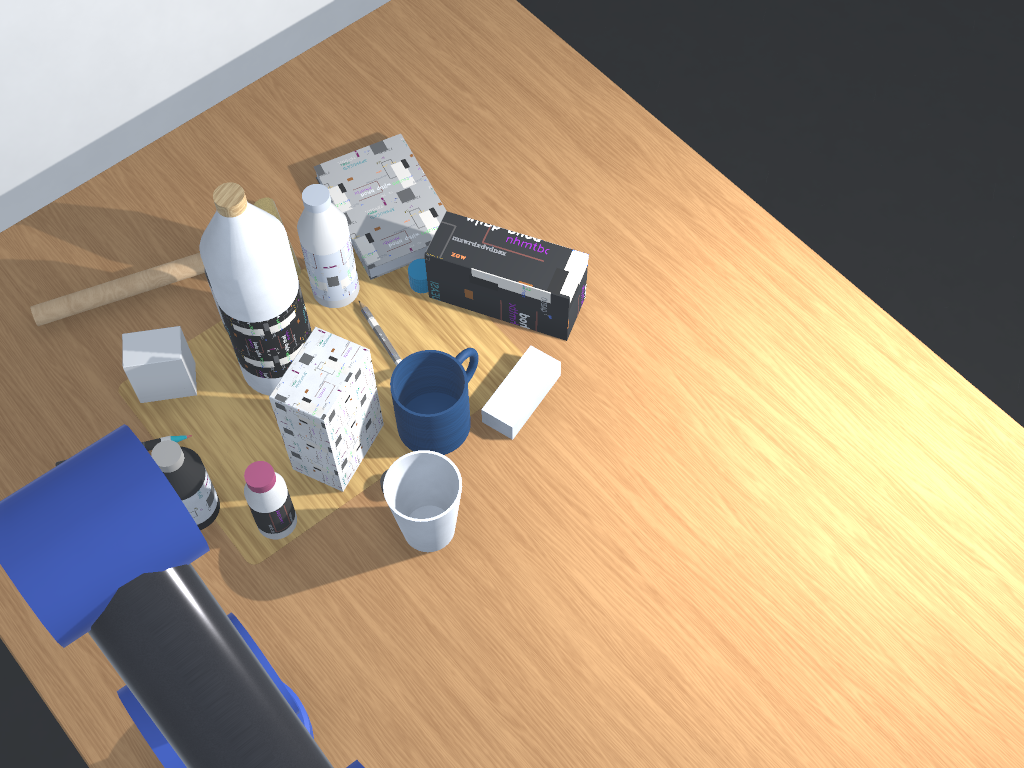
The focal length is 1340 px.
[request] So how far away from us is the box near (506, 275) in this picture?
A) 150 cm
B) 224 cm
[reply] A)
[request] Please tell me whether pixel (99, 95) or pixel (509, 754) is farther from the camera.
A) pixel (509, 754)
B) pixel (99, 95)
[reply] B)
[request] what is distance of the cap near (418, 276) to the camera
A) 34 cm
B) 157 cm
C) 73 cm
[reply] B)
[request] 80 cm: is pixel (735, 402) farther than that from the camera?
A) No
B) Yes
[reply] B)
[request] Pixel (714, 387) — depth?
A) 153 cm
B) 48 cm
C) 104 cm
D) 70 cm
[reply] A)
[request] Is it more than 330 cm from the camera to pixel (269, 231)?
A) No
B) Yes
[reply] A)
[request] What's the range from the camera to pixel (441, 270)?
A) 334 cm
B) 153 cm
[reply] B)
[request] What is the Euclidean distance between pixel (269, 231) and the cap near (418, 276)?
A) 46 cm
B) 28 cm
[reply] B)
